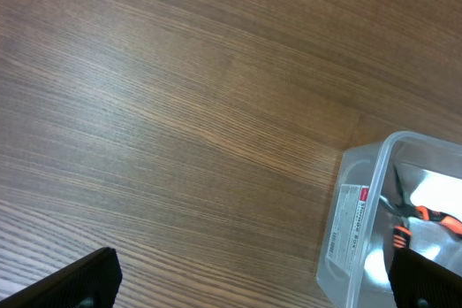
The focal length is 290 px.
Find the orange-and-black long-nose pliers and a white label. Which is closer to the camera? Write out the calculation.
Orange-and-black long-nose pliers: pixel (405, 211), depth ≈ 34.0 cm
White label: pixel (352, 198), depth ≈ 27.8 cm
Comparison: 27.8 < 34.0
Closer to the camera: white label
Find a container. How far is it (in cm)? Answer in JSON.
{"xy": [454, 175], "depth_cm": 36.2}
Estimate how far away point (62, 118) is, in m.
0.286
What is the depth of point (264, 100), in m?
0.322
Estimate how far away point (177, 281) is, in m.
0.304
